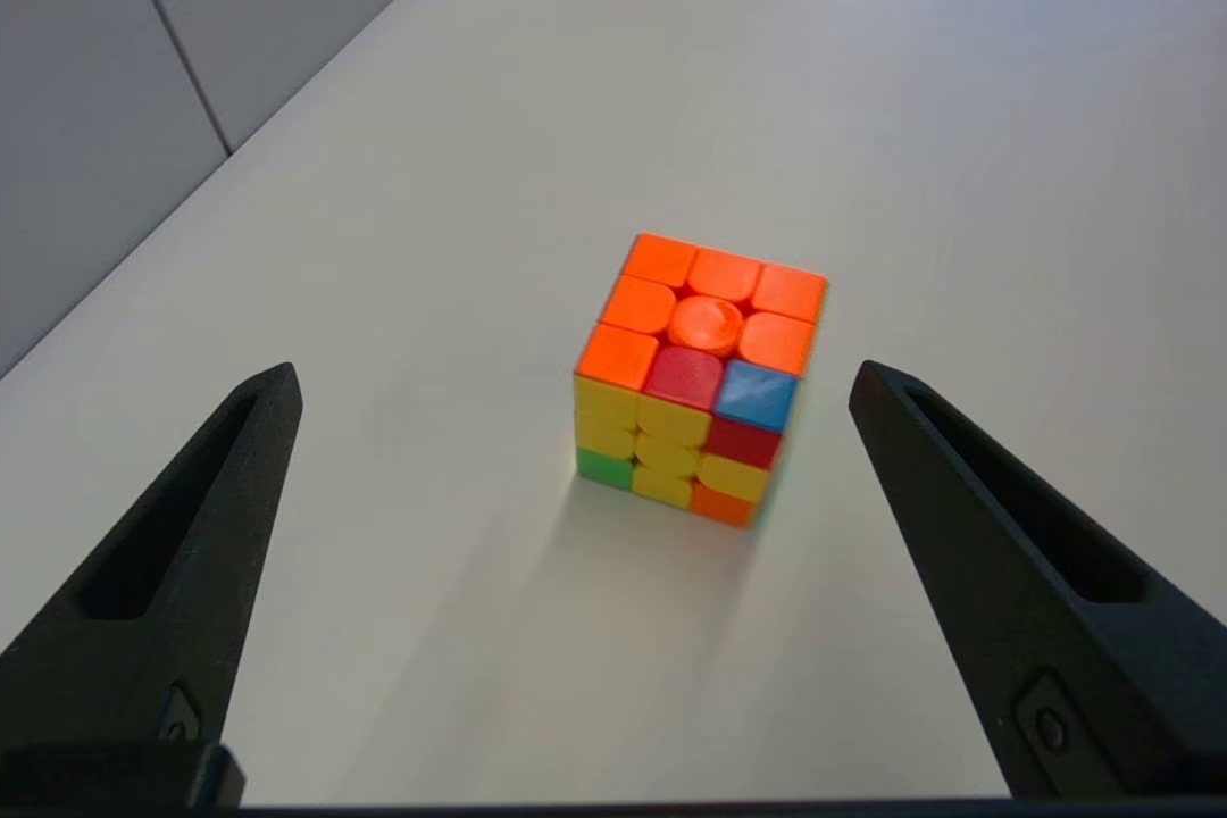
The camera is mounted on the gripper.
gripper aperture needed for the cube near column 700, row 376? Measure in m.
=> 0.055 metres
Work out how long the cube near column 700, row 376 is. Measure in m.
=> 0.077 metres
